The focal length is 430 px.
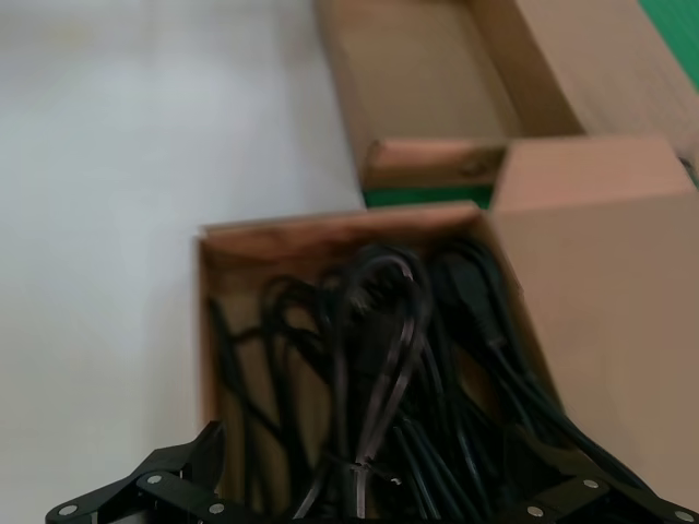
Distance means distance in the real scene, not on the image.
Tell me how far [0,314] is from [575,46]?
49.7 centimetres

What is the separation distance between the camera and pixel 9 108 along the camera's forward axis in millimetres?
305

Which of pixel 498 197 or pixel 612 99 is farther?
pixel 612 99

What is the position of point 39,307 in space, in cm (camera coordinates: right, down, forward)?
(-18.6, 2.6, 25.2)

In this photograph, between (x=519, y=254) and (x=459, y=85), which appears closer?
(x=519, y=254)

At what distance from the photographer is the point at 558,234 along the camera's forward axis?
283 millimetres

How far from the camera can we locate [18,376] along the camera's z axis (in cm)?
23.4

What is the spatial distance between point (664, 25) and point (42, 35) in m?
0.670

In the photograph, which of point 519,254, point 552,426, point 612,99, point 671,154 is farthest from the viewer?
point 612,99

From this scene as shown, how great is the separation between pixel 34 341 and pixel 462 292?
0.820ft

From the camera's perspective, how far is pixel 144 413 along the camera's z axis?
240 mm

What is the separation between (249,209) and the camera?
310mm

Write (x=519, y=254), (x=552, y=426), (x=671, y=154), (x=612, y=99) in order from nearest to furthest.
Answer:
1. (x=552, y=426)
2. (x=519, y=254)
3. (x=671, y=154)
4. (x=612, y=99)

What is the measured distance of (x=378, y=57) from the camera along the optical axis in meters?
0.397

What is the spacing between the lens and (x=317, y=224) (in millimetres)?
254

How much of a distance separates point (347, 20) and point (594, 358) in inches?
14.24

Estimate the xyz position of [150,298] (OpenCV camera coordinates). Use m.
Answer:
(-0.127, 0.021, 0.268)

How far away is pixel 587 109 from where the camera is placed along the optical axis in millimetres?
353

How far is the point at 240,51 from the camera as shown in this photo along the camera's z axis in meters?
0.372

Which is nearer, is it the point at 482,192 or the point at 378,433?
the point at 378,433

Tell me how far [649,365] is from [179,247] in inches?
11.97

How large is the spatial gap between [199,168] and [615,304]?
11.75 inches

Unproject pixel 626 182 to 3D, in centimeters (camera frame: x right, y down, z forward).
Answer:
(19.7, -5.9, 30.4)
